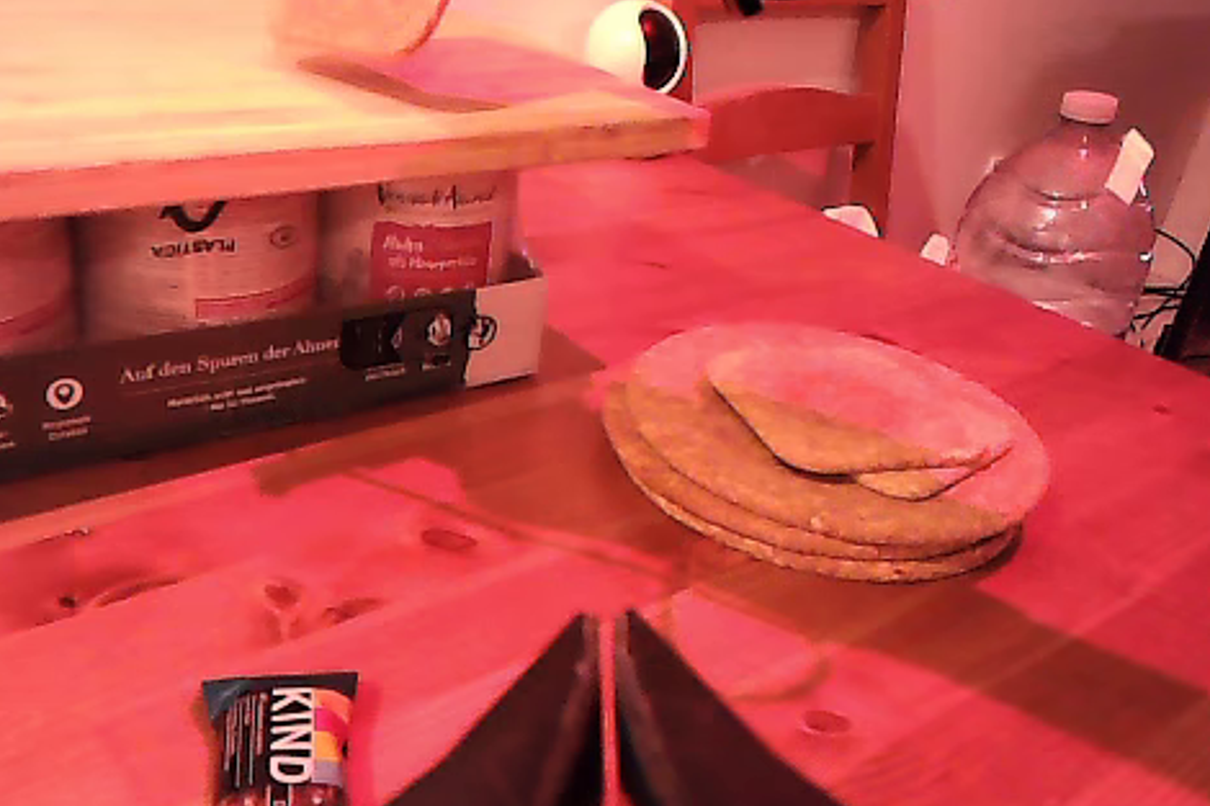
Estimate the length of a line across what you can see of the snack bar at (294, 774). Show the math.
True span ≈ 3.6 cm
Edges: (215, 778), (346, 773)
Span in pixels = sqrt((346 - 215)^2 + (778 - 773)^2) = 131 px
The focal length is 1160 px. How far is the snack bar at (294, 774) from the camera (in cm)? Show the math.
Depth = focal length * true span / span in pixels = 1160 * 3.6 / 131 = 31.9 cm
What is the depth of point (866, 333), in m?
0.699
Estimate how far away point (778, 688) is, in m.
0.405
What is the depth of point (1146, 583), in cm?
49.2
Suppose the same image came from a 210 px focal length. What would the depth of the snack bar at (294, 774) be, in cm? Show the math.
Depth = focal length * true span / span in pixels = 210 * 3.6 / 131 = 5.8 cm
